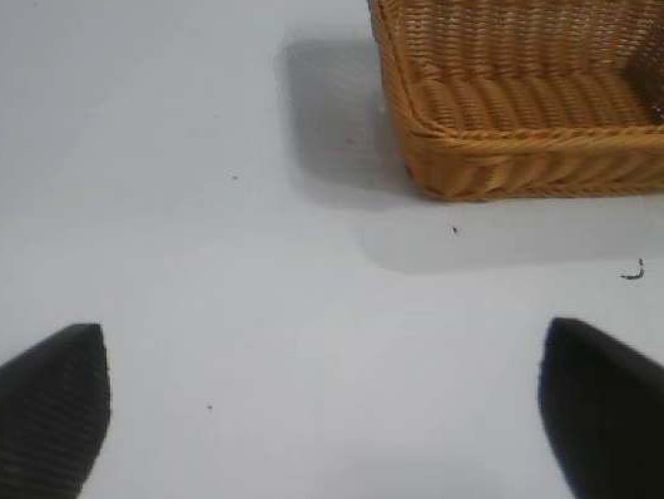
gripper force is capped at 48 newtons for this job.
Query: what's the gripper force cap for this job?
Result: the gripper force is capped at 48 newtons.
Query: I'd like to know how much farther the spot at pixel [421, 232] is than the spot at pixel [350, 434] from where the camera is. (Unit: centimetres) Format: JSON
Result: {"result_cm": 8.1}
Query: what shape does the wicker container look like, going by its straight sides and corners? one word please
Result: rectangular
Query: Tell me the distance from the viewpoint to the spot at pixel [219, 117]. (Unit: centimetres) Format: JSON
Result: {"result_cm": 47.7}
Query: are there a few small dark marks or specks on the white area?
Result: yes, there are a few
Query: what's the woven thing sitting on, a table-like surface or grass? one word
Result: surface
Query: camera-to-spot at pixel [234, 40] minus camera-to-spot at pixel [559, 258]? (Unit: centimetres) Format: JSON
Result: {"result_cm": 11.0}
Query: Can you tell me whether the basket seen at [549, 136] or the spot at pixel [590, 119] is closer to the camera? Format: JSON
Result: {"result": "basket seen at [549, 136]"}
